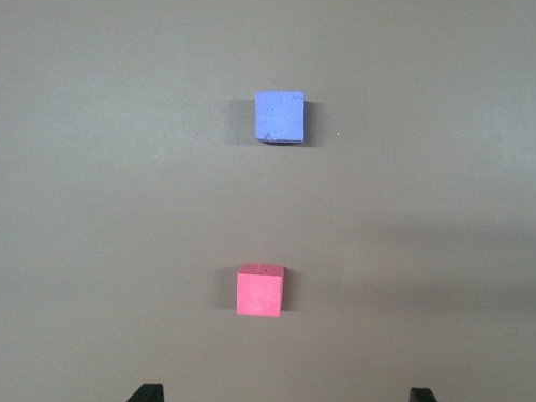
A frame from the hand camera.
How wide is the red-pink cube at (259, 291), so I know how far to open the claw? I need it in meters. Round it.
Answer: 0.06 meters
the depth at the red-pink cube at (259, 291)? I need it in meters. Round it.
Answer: 0.57 meters
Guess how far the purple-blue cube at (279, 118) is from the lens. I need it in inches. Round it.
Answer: 21 inches
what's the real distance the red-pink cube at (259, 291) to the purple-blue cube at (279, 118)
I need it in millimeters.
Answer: 229 millimeters
